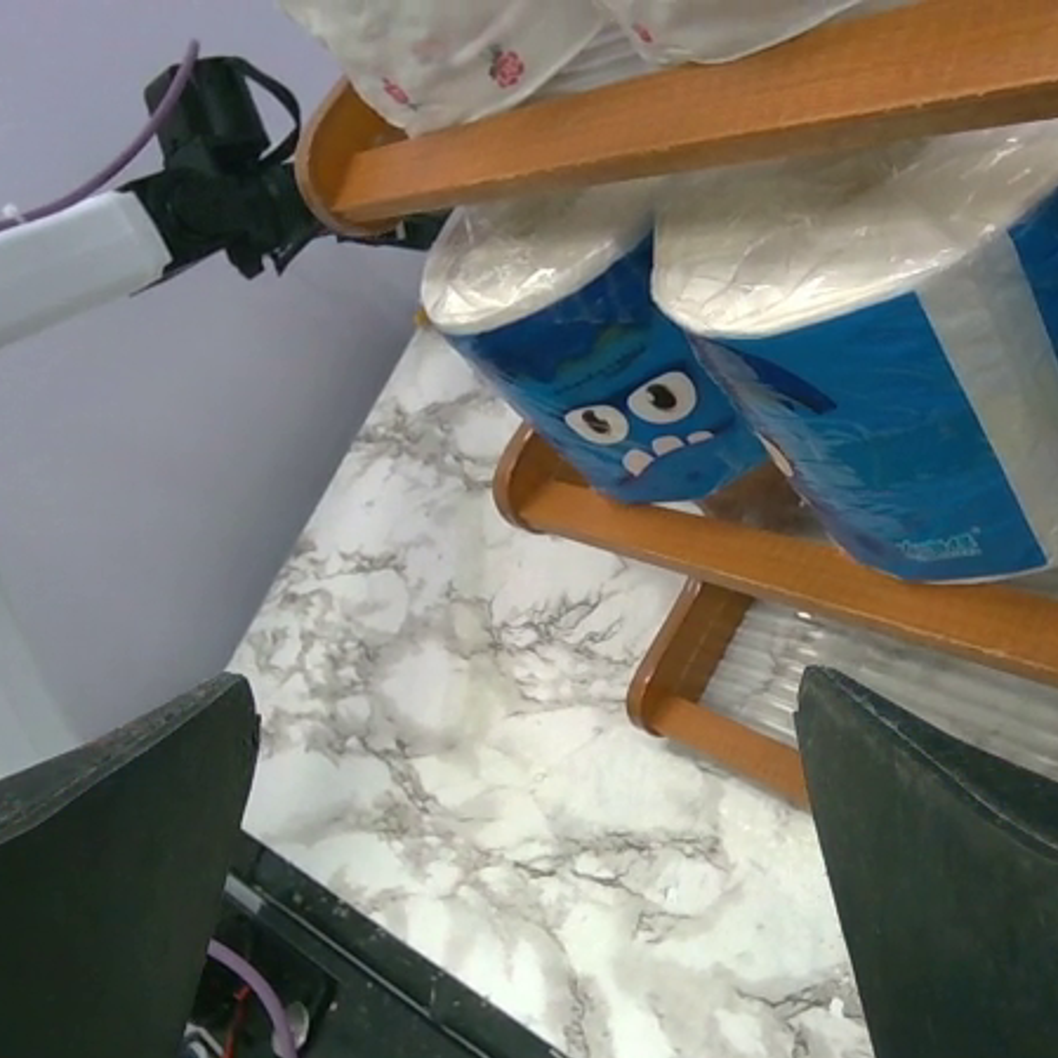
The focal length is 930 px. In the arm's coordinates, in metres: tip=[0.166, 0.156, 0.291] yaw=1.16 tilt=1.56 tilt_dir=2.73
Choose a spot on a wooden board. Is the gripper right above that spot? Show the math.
Wooden board: at (934, 64)
Where the gripper would land: (1026, 1027)
Error right in the image ≈ 0.093 m (as if seen from straight overhead; perspective puts the point's pixel left of the landing spot)
Error up in the image ≈ 0.073 m
Image right, in the arm's axes = (cos(yaw), sin(yaw)) = (cos(1.16), sin(1.16)) = (0.399, 0.917)
Image up, in the arm's axes = (-sin(yaw), cos(yaw)) = (-0.917, 0.399)
Move = error right * image right + error up * image up = 0.093 * (0.399, 0.917) + 0.073 * (-0.917, 0.399) = (-0.030, 0.114) m
New position = tip + move = (0.166, 0.156) + (-0.030, 0.114) = (0.136, 0.270) m
Distance to move = sqrt((-0.030)^2 + 0.114^2) = 0.118 m
Lined up (within 0.02 m)? 0.118 >= 0.02, so no
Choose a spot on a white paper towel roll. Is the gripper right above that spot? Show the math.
White paper towel roll: at (896, 307)
Where the gripper would land: (1026, 1027)
Error right in the image ≈ 0.071 m (as if seen from straight overhead; perspective puts the point's pixel left of the landing spot)
Error up in the image ≈ 0.070 m
Image right, in the arm's axes = (cos(yaw), sin(yaw)) = (cos(1.16), sin(1.16)) = (0.399, 0.917)
Image up, in the arm's axes = (-sin(yaw), cos(yaw)) = (-0.917, 0.399)
Move = error right * image right + error up * image up = 0.071 * (0.399, 0.917) + 0.070 * (-0.917, 0.399) = (-0.036, 0.093) m
New position = tip + move = (0.166, 0.156) + (-0.036, 0.093) = (0.130, 0.249) m
Distance to move = sqrt((-0.036)^2 + 0.093^2) = 0.100 m
Lined up (within 0.02 m)? 0.100 >= 0.02, so no
